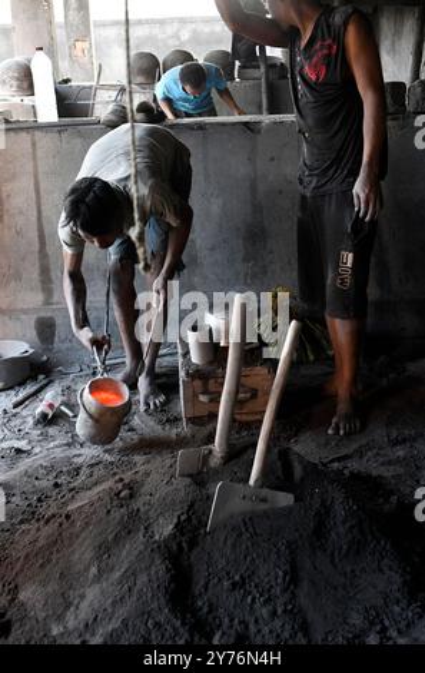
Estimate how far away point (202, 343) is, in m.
3.902
